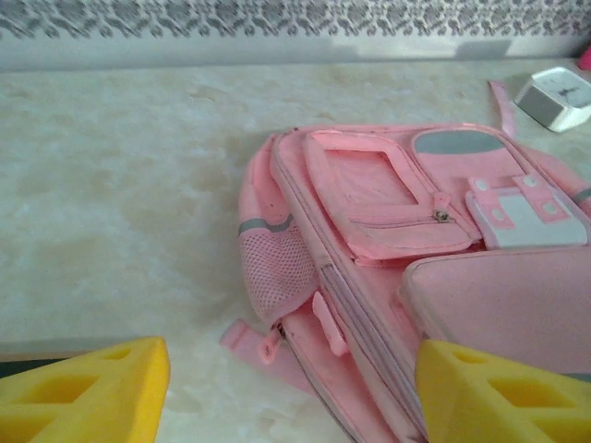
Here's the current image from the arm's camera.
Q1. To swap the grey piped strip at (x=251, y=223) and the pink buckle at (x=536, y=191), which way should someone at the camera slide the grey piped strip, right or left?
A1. right

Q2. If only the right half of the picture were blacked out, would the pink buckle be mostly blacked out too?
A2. yes

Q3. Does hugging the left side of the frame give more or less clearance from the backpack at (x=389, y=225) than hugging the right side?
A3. more

